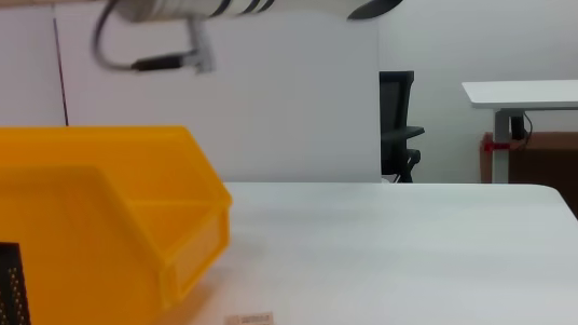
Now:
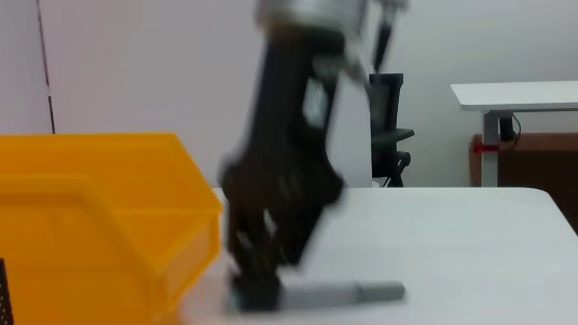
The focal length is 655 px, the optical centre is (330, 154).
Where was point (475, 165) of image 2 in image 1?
[485, 163]
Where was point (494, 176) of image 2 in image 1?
[505, 174]
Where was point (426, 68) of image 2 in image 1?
[437, 66]
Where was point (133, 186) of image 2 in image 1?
[144, 178]
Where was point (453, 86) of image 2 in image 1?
[464, 84]
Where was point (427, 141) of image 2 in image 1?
[438, 140]
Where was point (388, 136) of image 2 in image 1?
[398, 133]
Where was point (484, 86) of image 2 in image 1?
[496, 85]
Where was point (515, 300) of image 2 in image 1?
[521, 294]
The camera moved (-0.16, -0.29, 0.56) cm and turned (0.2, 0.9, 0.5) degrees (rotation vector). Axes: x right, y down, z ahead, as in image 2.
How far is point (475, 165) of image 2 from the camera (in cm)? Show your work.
Match in image 1: (485, 163)
Lens distortion: small
Without the rotation = (485, 163) rotated by (-0.2, -0.9, -0.5) degrees = (474, 164)
Disparity in x = 474 - 475 = -1 px, too small to triangulate
Depth by eye ~ 260.3 cm
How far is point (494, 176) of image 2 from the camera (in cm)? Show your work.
Match in image 1: (505, 174)
Lens distortion: small
Without the rotation = (505, 174) rotated by (-0.2, -0.9, -0.5) degrees = (494, 175)
Disparity in y = 175 - 176 = -1 px, too small to triangulate
Depth by eye ~ 224.1 cm
